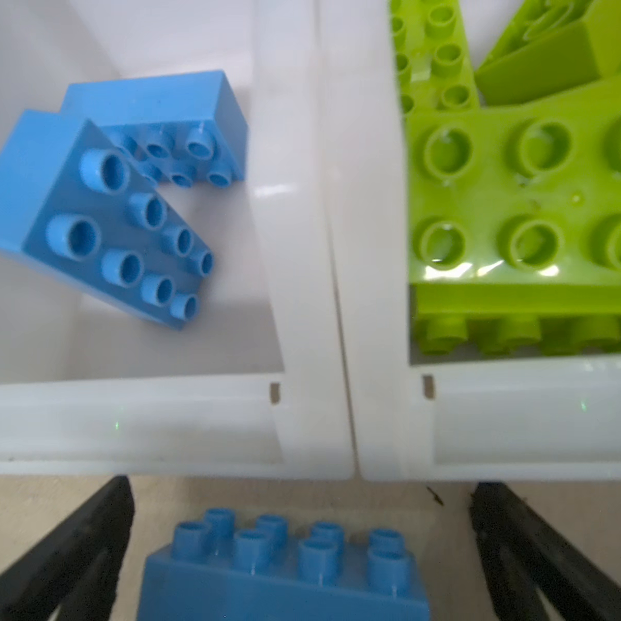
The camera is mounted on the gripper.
Question: What is the distance that the fingertips are from the blue lego at [285, 570]? [centimeters] Leave out the unit.
Answer: 1.7

